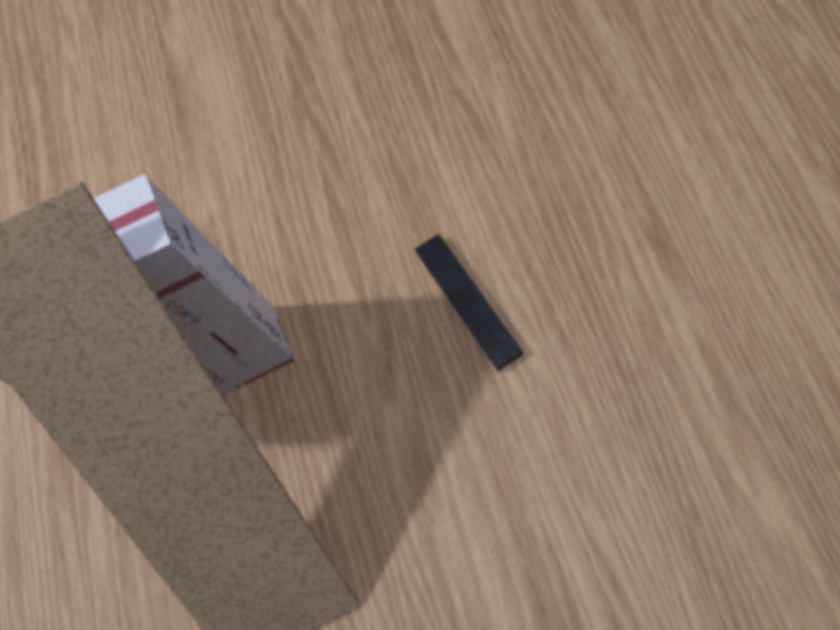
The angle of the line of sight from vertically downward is 25°.
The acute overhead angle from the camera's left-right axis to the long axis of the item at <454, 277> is 59°.
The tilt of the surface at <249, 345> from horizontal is 90°.
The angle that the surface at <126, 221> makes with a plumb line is 90°.
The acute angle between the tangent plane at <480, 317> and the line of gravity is 90°.
